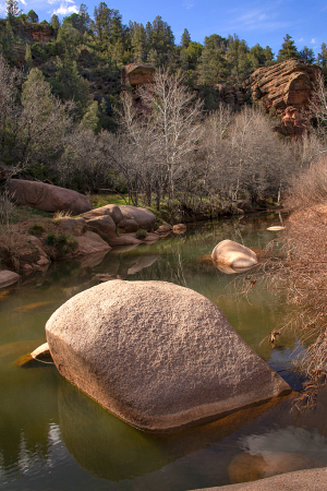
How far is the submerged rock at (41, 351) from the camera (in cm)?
584.8
